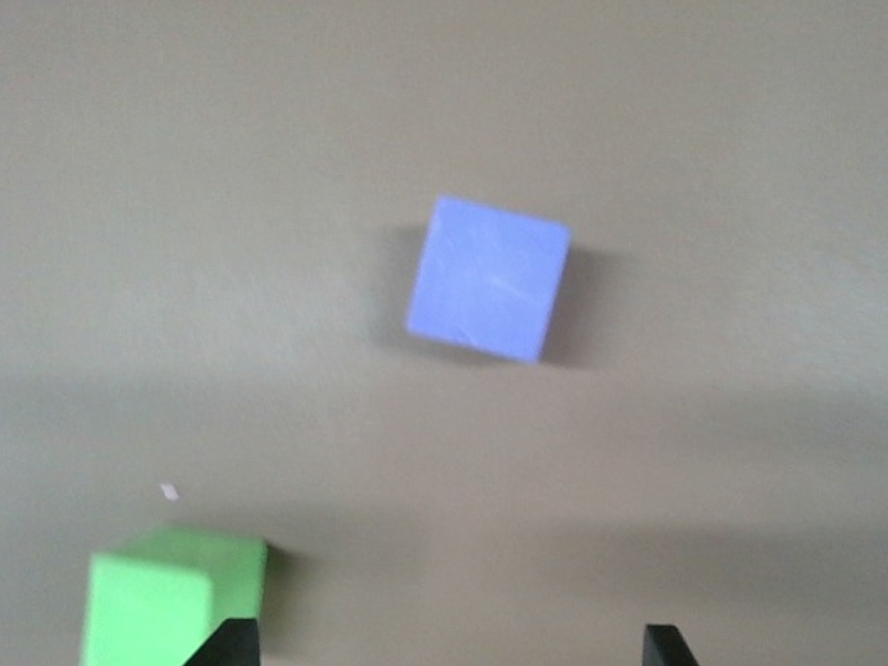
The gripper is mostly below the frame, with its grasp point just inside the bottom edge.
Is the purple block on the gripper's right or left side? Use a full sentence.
To line up with the purple block, the gripper must shift right.
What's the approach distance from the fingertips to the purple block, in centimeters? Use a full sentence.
The along-axis distance from the fingertips to the purple block works out to 12.8 centimetres.
